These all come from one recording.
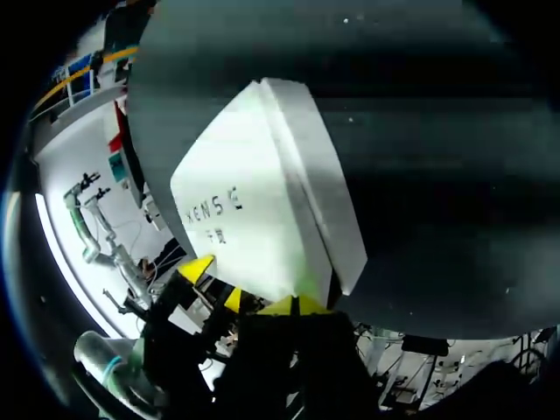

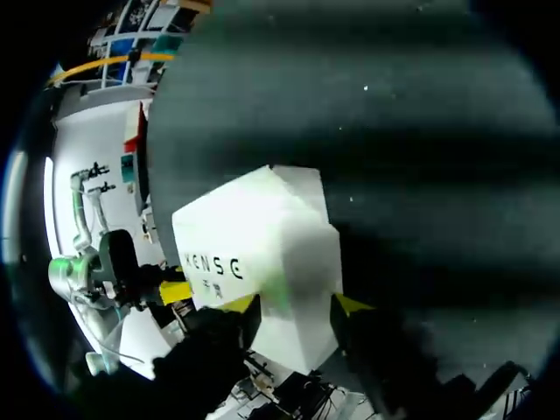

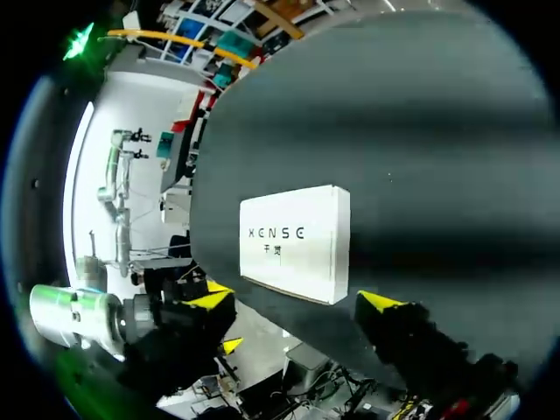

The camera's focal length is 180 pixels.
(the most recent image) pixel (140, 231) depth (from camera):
223 centimetres.
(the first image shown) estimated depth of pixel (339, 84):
8 centimetres.
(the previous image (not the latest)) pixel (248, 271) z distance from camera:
11 centimetres.
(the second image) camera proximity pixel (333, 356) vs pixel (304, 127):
Pixel (304, 127).
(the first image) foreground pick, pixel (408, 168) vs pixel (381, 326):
Pixel (408, 168).
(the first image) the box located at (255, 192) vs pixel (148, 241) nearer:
The box located at (255, 192).
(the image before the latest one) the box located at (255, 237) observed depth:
10 centimetres.
